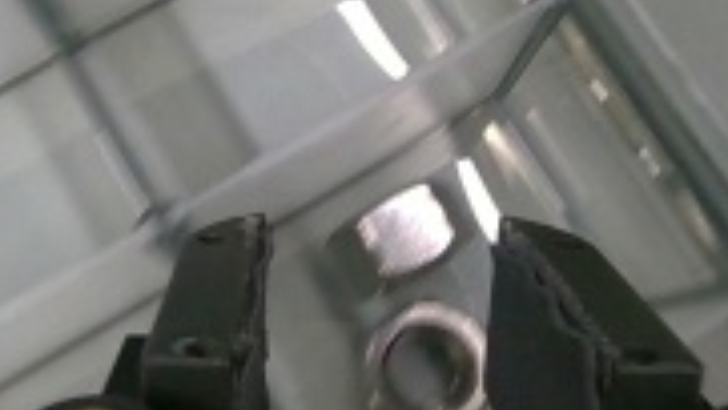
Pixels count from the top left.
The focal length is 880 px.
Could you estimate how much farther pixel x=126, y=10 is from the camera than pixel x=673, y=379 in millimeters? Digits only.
89

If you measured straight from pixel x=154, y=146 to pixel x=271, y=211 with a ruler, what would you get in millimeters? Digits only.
27

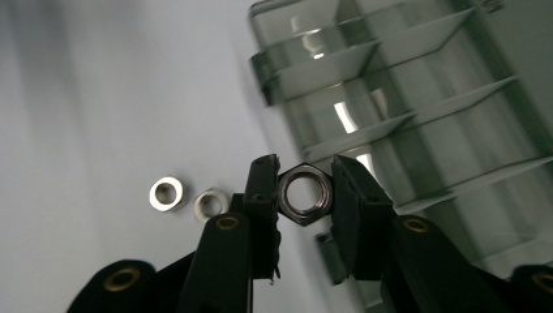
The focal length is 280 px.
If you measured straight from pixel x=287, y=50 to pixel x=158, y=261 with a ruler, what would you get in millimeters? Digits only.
173

